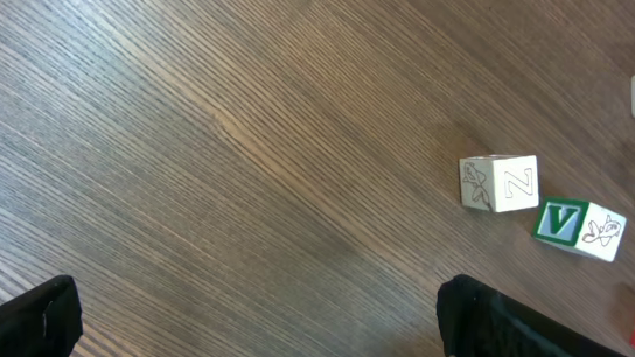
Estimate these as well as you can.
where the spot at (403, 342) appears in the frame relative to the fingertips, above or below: below
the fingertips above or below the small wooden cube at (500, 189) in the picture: below
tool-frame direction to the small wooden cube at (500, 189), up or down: down
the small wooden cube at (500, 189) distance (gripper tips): 17.7cm
